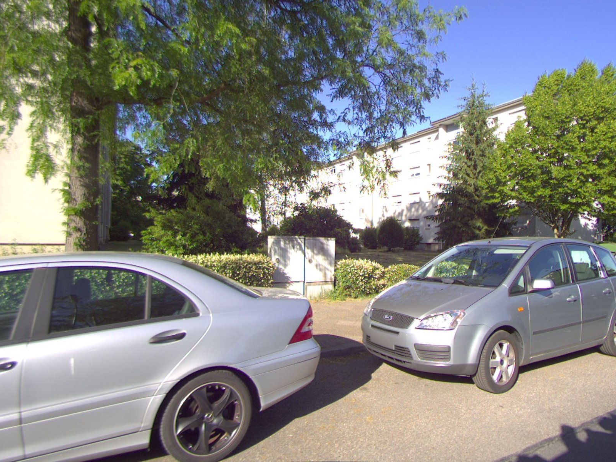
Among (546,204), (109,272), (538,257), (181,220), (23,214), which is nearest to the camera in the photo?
(109,272)

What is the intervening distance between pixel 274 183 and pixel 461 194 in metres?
13.6

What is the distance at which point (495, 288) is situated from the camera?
4007mm

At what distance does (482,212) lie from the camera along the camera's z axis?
85.7ft

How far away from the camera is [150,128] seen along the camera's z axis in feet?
20.2

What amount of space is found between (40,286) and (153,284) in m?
0.63

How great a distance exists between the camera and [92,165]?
10243 mm

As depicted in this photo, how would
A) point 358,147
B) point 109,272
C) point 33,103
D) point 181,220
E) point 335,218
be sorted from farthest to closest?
1. point 335,218
2. point 181,220
3. point 358,147
4. point 33,103
5. point 109,272

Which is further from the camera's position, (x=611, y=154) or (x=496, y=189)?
(x=496, y=189)

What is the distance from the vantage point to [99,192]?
33.9ft

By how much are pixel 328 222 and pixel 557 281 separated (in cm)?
2536

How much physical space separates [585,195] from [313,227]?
57.0ft

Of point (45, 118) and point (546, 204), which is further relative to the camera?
point (546, 204)

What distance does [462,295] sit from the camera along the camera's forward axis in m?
3.95

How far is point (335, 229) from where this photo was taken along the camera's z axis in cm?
2869

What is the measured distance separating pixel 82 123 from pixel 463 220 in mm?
23689

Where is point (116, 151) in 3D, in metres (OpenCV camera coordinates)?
(-7.14, -2.88, 14.77)

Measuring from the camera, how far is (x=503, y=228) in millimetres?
25569

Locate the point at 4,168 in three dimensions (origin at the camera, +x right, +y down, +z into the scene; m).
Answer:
(-13.56, -2.69, 18.03)

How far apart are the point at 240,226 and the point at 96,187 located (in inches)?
296

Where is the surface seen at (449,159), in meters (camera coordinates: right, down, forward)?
(11.00, -5.34, 28.71)

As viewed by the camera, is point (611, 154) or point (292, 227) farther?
point (292, 227)

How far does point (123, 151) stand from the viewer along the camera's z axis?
16753 millimetres
